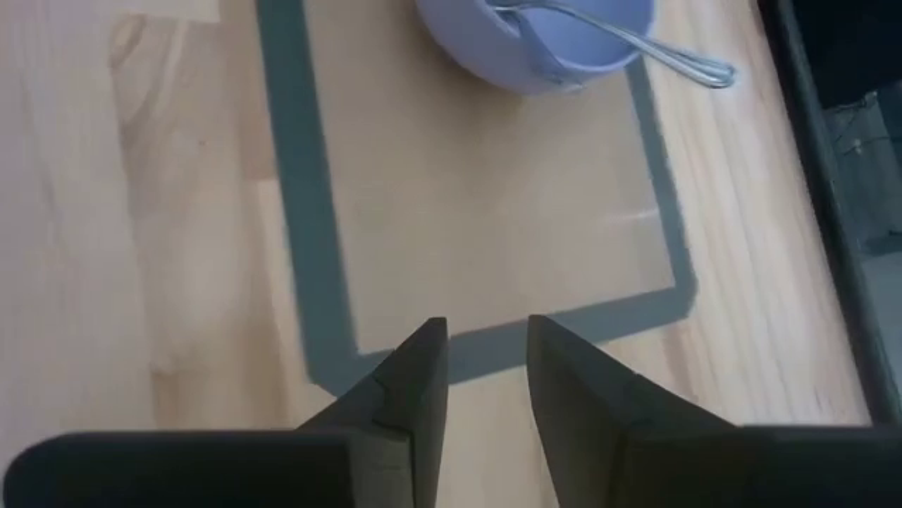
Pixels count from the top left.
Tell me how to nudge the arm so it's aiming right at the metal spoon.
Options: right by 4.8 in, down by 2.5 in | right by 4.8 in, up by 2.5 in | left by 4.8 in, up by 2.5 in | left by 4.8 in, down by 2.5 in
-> right by 4.8 in, up by 2.5 in
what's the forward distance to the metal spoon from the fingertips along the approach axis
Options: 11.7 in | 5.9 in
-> 5.9 in
